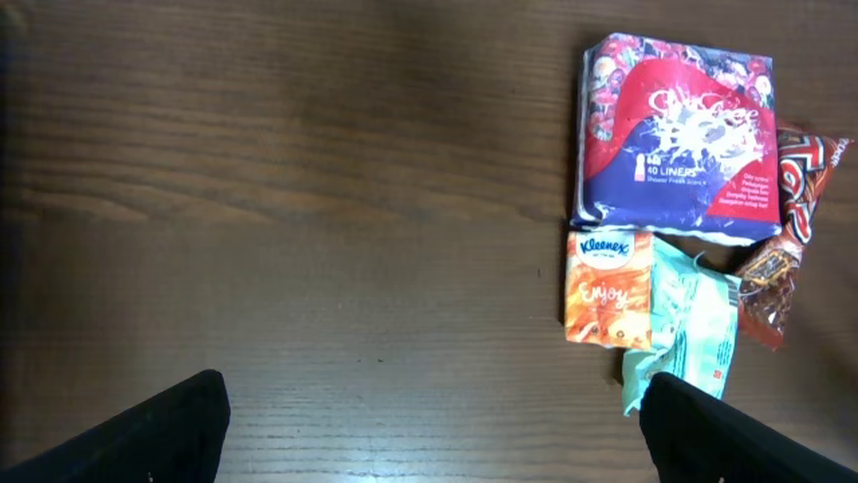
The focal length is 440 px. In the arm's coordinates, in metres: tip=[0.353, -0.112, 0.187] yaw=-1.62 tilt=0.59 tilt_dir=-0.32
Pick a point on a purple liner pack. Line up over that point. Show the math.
Purple liner pack: at (677, 138)
Going straight down, the gripper lands at: (376, 326)
Error right in the picture ≈ 0.175 m
Error up in the picture ≈ 0.117 m
Picture right, in the arm's axes = (cos(yaw), sin(yaw)) = (cos(-1.62), sin(-1.62)) = (-0.049, -0.999)
Picture up, in the arm's axes = (-sin(yaw), cos(yaw)) = (0.999, -0.049)
Move = error right * picture right + error up * picture up = 0.175 * (-0.049, -0.999) + 0.117 * (0.999, -0.049) = (0.108, -0.181) m
Goal = tip + move = (0.353, -0.112) + (0.108, -0.181) = (0.461, -0.293) m
Distance to move = sqrt(0.108^2 + (-0.181)^2) = 0.211 m
Lined up before moving (within 0.02 m)? 0.211 >= 0.02, so no
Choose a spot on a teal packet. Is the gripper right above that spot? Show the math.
Teal packet: at (695, 293)
Going straight down, the gripper lands at: (376, 326)
Error right in the picture ≈ 0.206 m
Error up in the picture ≈ 0.024 m
Picture right, in the arm's axes = (cos(yaw), sin(yaw)) = (cos(-1.62), sin(-1.62)) = (-0.049, -0.999)
Picture up, in the arm's axes = (-sin(yaw), cos(yaw)) = (0.999, -0.049)
Move = error right * picture right + error up * picture up = 0.206 * (-0.049, -0.999) + 0.024 * (0.999, -0.049) = (0.014, -0.207) m
Goal = tip + move = (0.353, -0.112) + (0.014, -0.207) = (0.367, -0.319) m
Distance to move = sqrt(0.014^2 + (-0.207)^2) = 0.207 m
Lined up (within 0.02 m)? 0.207 >= 0.02, so no
